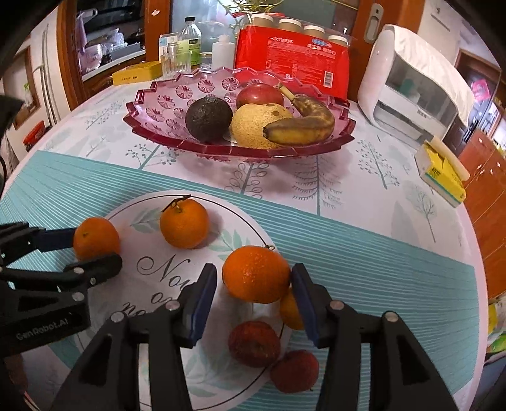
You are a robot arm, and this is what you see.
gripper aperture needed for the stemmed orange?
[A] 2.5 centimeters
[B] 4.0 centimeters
B
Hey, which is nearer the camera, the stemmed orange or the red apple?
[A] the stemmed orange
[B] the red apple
A
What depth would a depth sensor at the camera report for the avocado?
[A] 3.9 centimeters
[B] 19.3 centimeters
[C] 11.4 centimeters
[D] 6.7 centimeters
B
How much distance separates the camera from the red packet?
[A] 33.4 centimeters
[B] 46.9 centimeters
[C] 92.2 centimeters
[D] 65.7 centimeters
A
